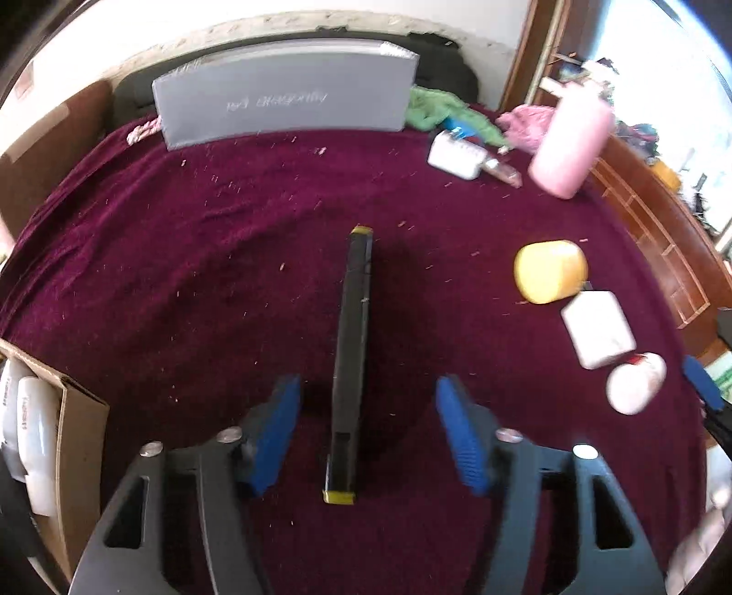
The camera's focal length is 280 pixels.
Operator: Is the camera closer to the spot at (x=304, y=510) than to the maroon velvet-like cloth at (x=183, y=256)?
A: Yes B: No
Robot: A
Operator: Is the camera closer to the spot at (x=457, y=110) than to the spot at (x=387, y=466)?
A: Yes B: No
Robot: B
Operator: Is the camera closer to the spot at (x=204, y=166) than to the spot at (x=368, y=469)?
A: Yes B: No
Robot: B
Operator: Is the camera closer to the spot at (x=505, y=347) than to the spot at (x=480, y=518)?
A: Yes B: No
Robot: B
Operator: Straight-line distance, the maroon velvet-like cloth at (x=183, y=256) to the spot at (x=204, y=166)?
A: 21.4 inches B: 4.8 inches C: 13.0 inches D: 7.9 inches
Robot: B
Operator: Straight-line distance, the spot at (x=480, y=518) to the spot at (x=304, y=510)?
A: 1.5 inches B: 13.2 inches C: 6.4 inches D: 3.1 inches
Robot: D
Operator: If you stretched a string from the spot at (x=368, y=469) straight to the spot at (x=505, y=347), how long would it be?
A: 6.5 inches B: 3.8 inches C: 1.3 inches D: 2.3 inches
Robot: B
